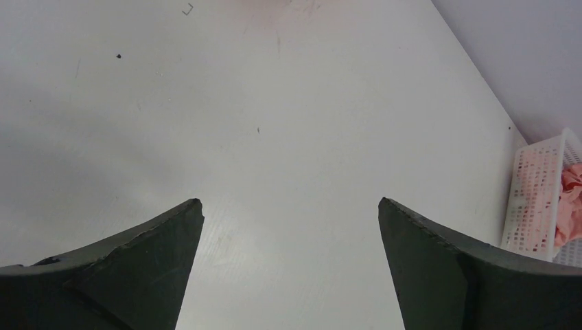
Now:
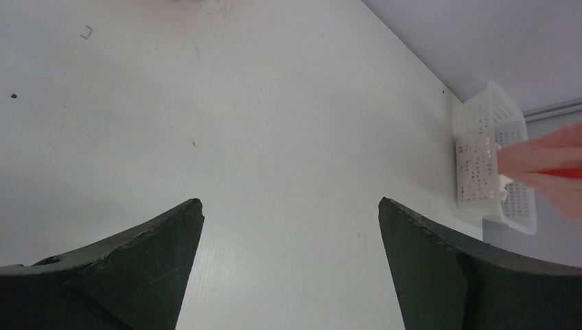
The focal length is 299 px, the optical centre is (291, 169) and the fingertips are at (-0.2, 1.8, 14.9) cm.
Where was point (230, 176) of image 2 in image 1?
[283, 169]
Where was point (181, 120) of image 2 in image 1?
[252, 106]
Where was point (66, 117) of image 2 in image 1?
[155, 83]
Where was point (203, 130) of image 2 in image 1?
[269, 120]
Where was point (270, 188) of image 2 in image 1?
[317, 190]
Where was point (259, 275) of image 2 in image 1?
[288, 272]
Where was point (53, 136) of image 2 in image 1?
[141, 98]
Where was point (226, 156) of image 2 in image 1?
[284, 149]
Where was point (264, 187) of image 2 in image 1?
[312, 187]
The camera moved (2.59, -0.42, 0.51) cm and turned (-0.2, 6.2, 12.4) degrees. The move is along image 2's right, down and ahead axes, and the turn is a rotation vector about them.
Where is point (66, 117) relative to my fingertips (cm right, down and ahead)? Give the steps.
Match in image 1: (155, 83)
Lens distortion: small
Corrected for the turn = (155, 83) rotated by (0.2, -6.2, -12.4) degrees = (97, 113)
Disparity in x = 97 - 66 = 31 px
Pixels from centre = 97 - 291 = -194 px
Depth = (focal length * move right - pixels from centre * move ahead) / disparity = (299 * 2.59 - (-194) * 0.51) / 31 = (774.41 - (-98.94)) / 31 = 873.35 / 31 = 28.2 cm
Right of the camera = (x - centre x) * depth / focal length = (66 - 291) * 28.2 / 299 = -21.2 cm
Down from the camera = (y - centre y) * depth / focal length = (117 - 169) * 28.2 / 299 = -4.9 cm
Offset = (right, down, depth) - fingertips = (-21.2, -4.9, 28.2) - (-0.2, 1.8, 14.9) = (-21.0, -6.7, 13.3) cm
Would the fingertips close on that exact spot? no
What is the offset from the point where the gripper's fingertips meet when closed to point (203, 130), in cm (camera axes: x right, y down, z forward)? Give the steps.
Match in image 1: (269, 120)
Lens distortion: small
Corrected for the turn = (269, 120) rotated by (0.2, -6.2, -12.4) degrees = (226, 128)
Disparity in x = 226 - 203 = 23 px
Pixels from centre = 226 - 291 = -65 px
Depth = (focal length * move right - pixels from centre * move ahead) / disparity = (299 * 2.59 - (-65) * 0.51) / 23 = (774.41 - (-33.15)) / 23 = 807.56 / 23 = 35.1 cm
Right of the camera = (x - centre x) * depth / focal length = (203 - 291) * 35.1 / 299 = -10.3 cm
Down from the camera = (y - centre y) * depth / focal length = (130 - 169) * 35.1 / 299 = -4.6 cm
Offset = (right, down, depth) - fingertips = (-10.3, -4.6, 35.1) - (-0.2, 1.8, 14.9) = (-10.1, -6.4, 20.2) cm
Would the fingertips close on that exact spot? no
